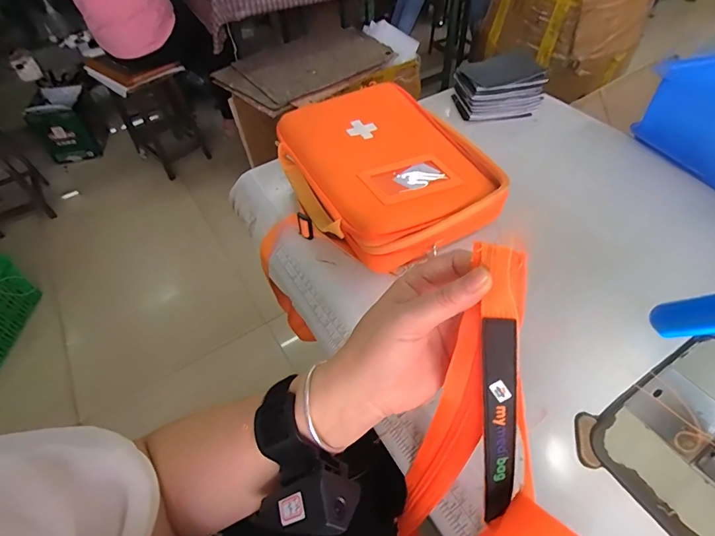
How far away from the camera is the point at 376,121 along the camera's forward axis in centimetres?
52.7

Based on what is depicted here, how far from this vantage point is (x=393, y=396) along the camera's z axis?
0.830 feet

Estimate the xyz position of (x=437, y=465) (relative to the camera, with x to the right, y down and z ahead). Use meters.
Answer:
(0.060, 0.149, 0.308)

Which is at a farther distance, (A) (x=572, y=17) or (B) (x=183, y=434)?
(A) (x=572, y=17)

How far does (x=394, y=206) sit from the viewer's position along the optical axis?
1.372 feet

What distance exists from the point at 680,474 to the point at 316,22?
1994 mm

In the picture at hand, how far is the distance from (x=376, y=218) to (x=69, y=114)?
102.52 inches

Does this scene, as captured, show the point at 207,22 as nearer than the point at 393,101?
No

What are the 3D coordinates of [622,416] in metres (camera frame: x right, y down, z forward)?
(0.220, 0.123, 0.337)

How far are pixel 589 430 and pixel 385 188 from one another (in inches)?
11.43

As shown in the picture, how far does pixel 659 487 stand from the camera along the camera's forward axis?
0.302 m

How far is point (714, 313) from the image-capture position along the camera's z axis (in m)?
0.222

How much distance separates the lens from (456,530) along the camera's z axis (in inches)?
12.31

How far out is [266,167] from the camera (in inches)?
23.39

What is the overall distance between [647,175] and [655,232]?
0.266 ft

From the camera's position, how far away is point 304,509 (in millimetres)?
246

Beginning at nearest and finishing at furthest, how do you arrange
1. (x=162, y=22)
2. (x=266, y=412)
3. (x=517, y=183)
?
(x=266, y=412) < (x=517, y=183) < (x=162, y=22)

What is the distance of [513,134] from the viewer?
2.046 ft

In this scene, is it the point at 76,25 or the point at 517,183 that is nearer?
the point at 517,183

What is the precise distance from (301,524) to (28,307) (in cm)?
186.2

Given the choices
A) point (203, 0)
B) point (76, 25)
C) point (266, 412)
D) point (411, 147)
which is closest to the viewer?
point (266, 412)

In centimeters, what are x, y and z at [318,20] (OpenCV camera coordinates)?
(-17.1, -109.5, 180.0)

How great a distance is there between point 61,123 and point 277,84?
1.621 meters
